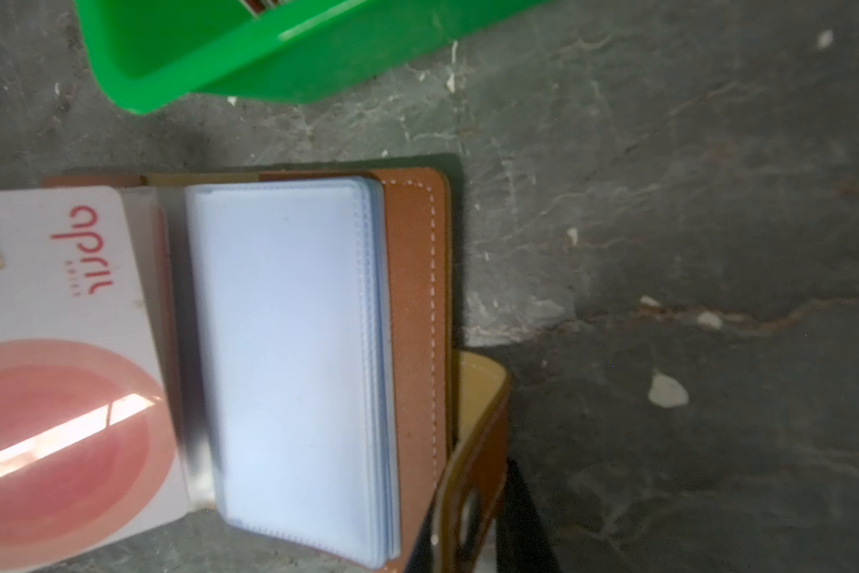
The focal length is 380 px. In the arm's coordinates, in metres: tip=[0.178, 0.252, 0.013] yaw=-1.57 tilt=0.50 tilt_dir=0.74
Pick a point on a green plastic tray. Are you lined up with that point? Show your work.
Green plastic tray: at (174, 39)
Where the gripper would land: (483, 467)
Offset right in the image ≈ -0.053 m
Offset up in the image ≈ 0.093 m
Image right, in the arm's axes = (cos(yaw), sin(yaw)) = (cos(-1.57), sin(-1.57)) = (0.001, -1.000)
Image up, in the arm's axes = (-sin(yaw), cos(yaw)) = (1.000, 0.001)
Move = offset right · image right + offset up · image up = -0.053 · (0.001, -1.000) + 0.093 · (1.000, 0.001) = (0.093, 0.053) m
Target = tip + move = (0.178, 0.252) + (0.093, 0.053) = (0.271, 0.305) m
Distance to move = √(0.093² + 0.053²) = 0.107 m
Lined up (within 0.02 m)? 0.107 ≥ 0.02, so no
